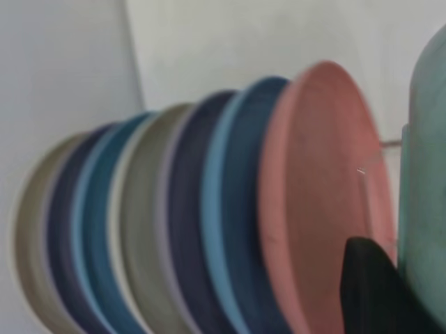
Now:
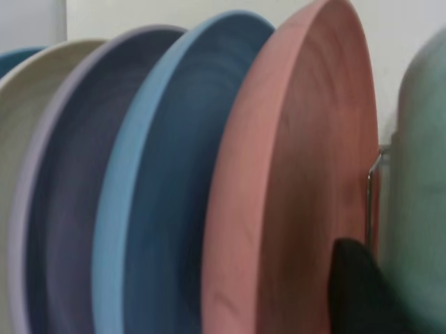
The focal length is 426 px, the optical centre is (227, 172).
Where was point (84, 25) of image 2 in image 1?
[164, 86]
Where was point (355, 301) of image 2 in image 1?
on the gripper
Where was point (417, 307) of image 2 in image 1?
on the gripper
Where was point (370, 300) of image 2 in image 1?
on the gripper
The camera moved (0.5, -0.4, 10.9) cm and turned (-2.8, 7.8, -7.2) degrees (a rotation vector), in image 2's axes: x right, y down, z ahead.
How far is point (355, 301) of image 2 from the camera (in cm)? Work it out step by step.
Same point in image 1: it moves with the camera, so can't triangulate
Depth by eye ≈ 9.3 cm
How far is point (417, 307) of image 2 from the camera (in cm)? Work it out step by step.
Same point in image 1: it moves with the camera, so can't triangulate
Depth by eye ≈ 11.2 cm
